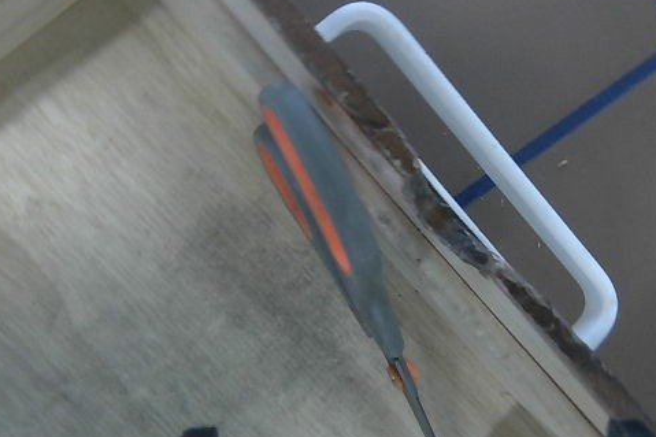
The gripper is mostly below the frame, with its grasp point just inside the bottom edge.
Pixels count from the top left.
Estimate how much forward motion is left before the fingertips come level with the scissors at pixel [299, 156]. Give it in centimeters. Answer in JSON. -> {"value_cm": 5.2}
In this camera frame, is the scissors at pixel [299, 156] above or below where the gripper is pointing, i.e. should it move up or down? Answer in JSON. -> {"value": "up"}
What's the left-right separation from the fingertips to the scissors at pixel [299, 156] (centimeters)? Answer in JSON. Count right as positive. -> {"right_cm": -3.3}
